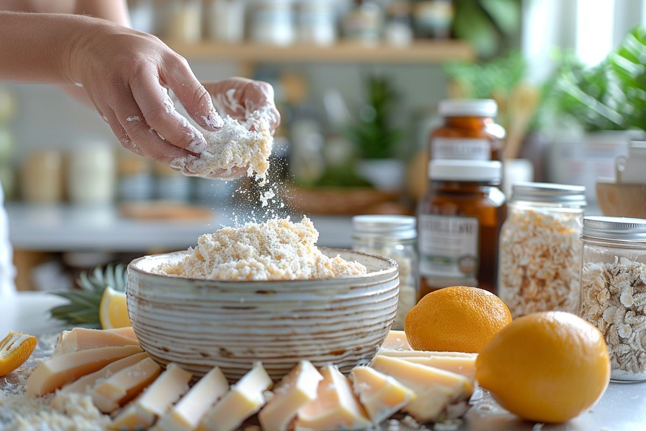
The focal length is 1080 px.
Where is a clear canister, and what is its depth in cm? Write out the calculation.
Position in the image: (542, 249)
Edge pixels: (534, 312), (548, 184)
Size in pixels = √((548 - 534)² + (312 - 184)²) = 129 px
Physical size ≈ 10.1 cm
Distance = focal length · physical size / size in pixels = 1080 · 10.1 / 129 = 84.6 cm
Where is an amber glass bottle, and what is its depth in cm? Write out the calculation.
Position in the image: (460, 224)
Edge pixels: (452, 284), (469, 160)
Size in pixels = √((469 - 452)² + (284 - 160)²) = 125 px
Physical size ≈ 10.6 cm
Distance = focal length · physical size / size in pixels = 1080 · 10.6 / 125 = 91.6 cm
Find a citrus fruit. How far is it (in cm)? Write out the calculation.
Position in the image: (545, 367)
Edge pixels: (477, 371), (608, 362)
Size in pixels = √((608 - 477)² + (371 - 362)²) = 131 px
Physical size ≈ 7.9 cm
Distance = focal length · physical size / size in pixels = 1080 · 7.9 / 131 = 65.1 cm
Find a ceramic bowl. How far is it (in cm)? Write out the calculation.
Position in the image: (262, 317)
Edge pixels: (130, 319), (394, 315)
Size in pixels = √((394 - 130)² + (319 - 315)²) = 264 px
Physical size ≈ 16.0 cm
Distance = focal length · physical size / size in pixels = 1080 · 16.0 / 264 = 65.5 cm
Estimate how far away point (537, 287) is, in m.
0.846
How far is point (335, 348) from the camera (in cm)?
67.0
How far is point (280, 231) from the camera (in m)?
0.735
